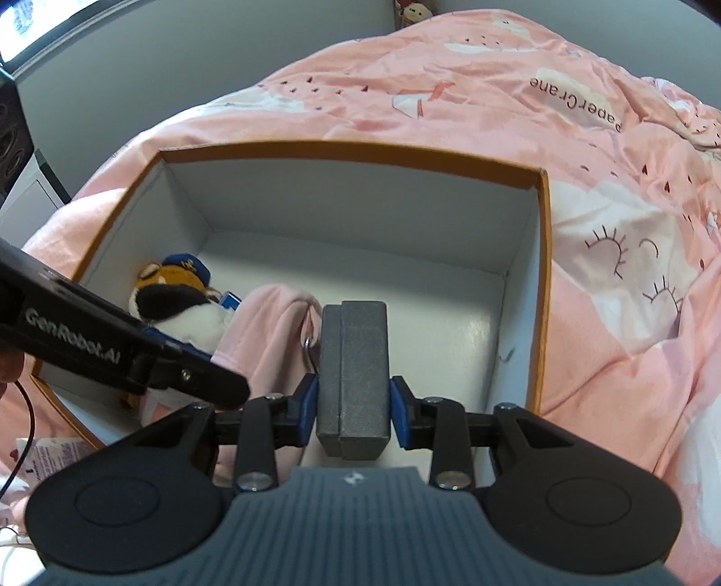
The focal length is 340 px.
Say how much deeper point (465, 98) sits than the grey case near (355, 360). 26.7 cm
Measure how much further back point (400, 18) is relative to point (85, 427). 135.4 cm
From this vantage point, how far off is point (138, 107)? 95.1 cm
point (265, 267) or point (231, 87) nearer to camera Point (265, 267)
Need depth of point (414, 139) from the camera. 33.1 cm
